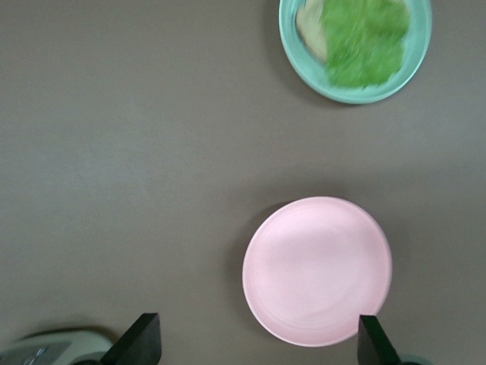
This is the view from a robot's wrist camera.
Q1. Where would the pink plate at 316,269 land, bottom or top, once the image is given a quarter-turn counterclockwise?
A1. top

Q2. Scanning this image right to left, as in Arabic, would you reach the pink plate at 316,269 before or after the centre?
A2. before

